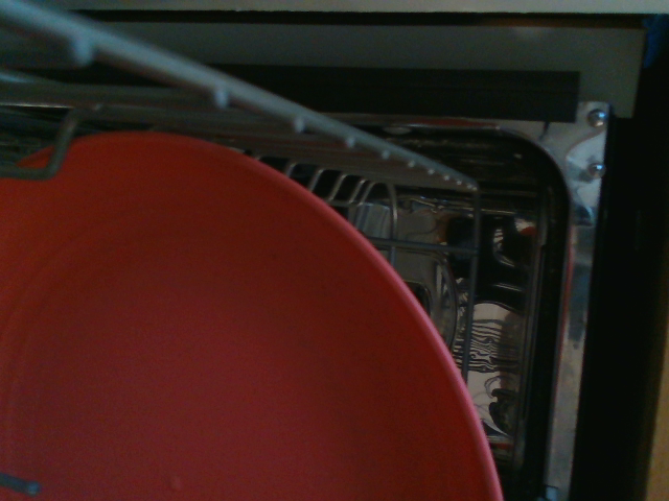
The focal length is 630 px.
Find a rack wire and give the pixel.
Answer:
[262, 114]

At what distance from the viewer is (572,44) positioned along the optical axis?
0.309 m

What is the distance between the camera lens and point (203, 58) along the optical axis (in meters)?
0.375

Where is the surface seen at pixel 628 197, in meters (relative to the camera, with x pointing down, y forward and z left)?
(-0.023, 0.312, -0.143)

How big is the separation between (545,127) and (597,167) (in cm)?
3.2

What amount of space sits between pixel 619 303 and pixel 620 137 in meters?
0.083

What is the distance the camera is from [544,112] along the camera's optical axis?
0.319 metres

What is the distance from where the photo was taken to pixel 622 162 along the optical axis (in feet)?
1.035

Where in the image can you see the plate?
(210,346)

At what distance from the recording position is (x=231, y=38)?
0.365 metres

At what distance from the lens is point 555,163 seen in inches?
12.73

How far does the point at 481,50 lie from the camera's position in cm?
32.4

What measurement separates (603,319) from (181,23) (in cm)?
28.5

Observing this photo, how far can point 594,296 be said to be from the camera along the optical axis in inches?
12.77

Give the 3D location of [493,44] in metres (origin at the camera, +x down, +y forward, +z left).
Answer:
(-0.101, 0.320, -0.079)

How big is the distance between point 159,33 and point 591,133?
0.816ft
